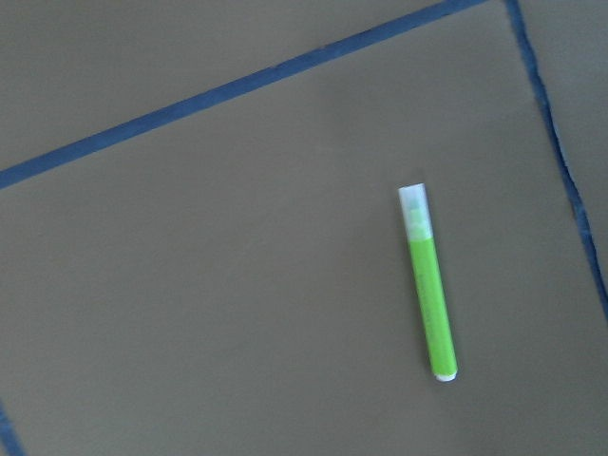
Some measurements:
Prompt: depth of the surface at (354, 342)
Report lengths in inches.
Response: 12.0

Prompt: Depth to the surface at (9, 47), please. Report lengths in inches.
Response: 10.5

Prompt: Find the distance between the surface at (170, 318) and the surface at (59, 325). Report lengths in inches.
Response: 2.7

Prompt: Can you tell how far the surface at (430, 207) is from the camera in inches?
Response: 11.9

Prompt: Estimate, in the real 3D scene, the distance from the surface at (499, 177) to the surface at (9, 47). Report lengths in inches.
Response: 12.8

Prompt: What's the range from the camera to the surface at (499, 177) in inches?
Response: 12.1

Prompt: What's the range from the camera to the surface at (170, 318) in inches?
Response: 11.4

